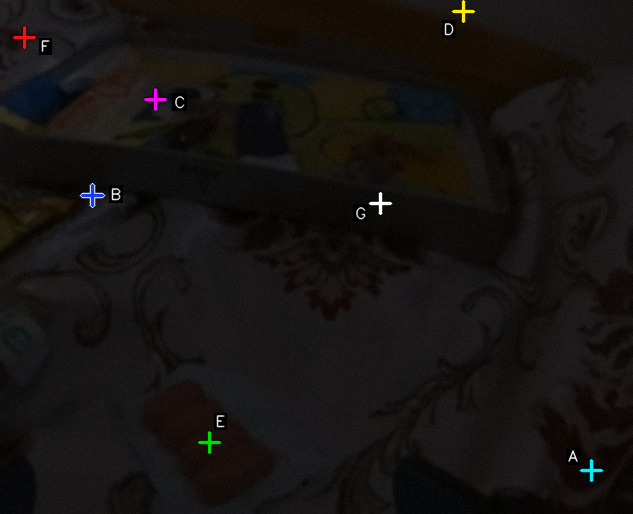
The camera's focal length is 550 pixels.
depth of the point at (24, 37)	42 cm
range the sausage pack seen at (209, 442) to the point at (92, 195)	20 cm
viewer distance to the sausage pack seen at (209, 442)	22 cm
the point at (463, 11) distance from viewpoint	58 cm
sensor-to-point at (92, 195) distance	34 cm
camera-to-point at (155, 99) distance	46 cm
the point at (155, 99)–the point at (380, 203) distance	25 cm
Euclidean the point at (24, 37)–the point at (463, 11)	46 cm
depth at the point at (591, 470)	20 cm
